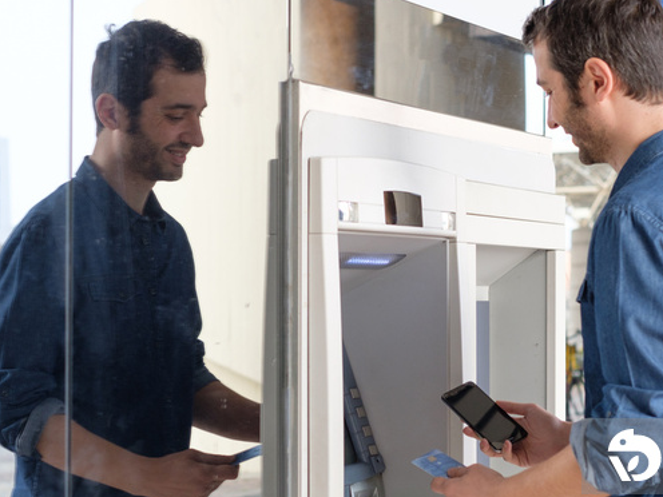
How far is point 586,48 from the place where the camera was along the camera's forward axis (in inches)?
60.0

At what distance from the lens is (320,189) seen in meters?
1.58

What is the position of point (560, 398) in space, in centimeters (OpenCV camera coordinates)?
(55, 36, 218)

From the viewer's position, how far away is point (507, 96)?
2.12 meters

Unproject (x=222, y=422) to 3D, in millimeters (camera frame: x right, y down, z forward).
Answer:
(-180, 289, 1517)

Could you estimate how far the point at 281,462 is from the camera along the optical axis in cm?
159

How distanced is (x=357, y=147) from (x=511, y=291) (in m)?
0.74

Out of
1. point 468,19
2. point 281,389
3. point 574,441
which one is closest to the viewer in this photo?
point 574,441

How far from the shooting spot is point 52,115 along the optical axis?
129cm

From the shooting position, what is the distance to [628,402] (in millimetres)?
1274

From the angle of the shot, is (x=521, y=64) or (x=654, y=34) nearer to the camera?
(x=654, y=34)

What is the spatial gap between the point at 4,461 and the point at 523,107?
1430 mm

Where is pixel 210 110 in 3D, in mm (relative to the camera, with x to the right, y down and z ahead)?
(-197, -225, 1497)

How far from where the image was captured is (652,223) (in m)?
1.32

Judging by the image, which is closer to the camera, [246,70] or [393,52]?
[246,70]

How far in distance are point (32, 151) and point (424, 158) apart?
2.67 ft

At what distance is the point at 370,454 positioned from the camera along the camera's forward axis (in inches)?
74.8

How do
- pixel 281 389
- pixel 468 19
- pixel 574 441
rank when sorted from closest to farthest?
pixel 574 441
pixel 281 389
pixel 468 19

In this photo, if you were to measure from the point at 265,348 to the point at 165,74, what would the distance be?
0.49 meters

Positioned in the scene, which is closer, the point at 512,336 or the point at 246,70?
the point at 246,70

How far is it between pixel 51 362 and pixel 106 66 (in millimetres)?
436

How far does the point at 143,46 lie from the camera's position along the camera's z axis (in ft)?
4.60

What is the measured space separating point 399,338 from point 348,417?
0.65ft
